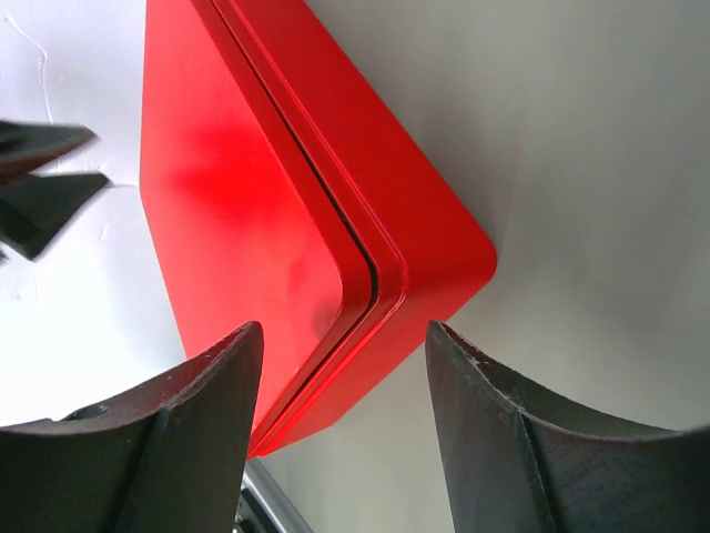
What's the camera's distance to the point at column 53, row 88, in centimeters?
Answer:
42.0 cm, roughly.
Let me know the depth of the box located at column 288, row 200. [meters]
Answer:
The box located at column 288, row 200 sits about 0.157 m away.
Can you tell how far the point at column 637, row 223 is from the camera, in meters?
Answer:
Its depth is about 0.139 m.
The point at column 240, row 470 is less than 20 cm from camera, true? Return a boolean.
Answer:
true
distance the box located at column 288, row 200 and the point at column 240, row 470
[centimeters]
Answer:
I'd say 8.9 cm.
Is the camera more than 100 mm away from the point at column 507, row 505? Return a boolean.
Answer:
false
